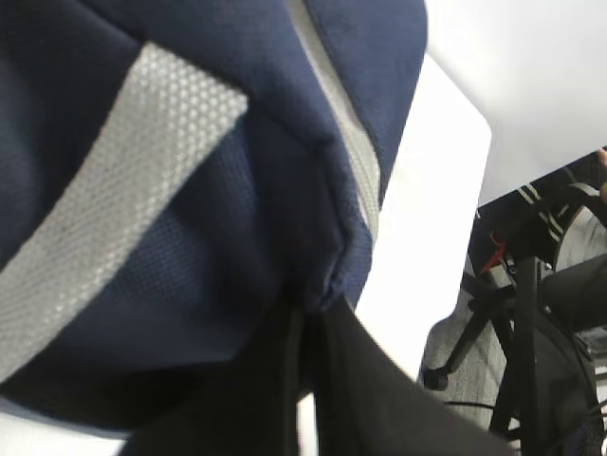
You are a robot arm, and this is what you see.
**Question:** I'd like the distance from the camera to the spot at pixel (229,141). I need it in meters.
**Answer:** ~0.107 m.

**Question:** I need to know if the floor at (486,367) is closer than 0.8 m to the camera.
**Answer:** No.

